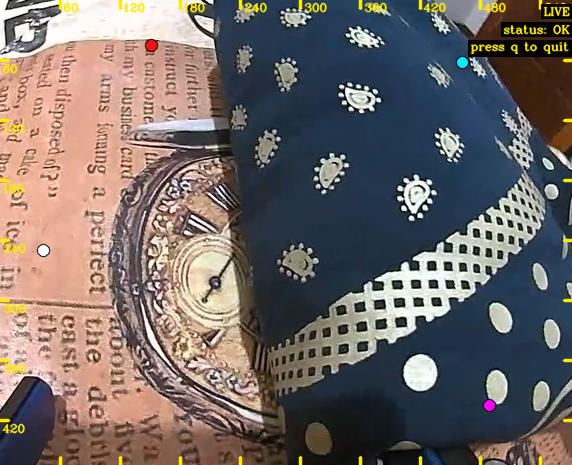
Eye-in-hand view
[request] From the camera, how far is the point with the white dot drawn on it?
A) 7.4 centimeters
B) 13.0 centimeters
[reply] B) 13.0 centimeters
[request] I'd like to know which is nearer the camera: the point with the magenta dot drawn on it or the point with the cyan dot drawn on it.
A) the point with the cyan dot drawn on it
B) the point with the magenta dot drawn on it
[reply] B) the point with the magenta dot drawn on it
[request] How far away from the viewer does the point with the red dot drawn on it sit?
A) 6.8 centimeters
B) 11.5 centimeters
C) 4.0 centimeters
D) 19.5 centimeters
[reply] D) 19.5 centimeters
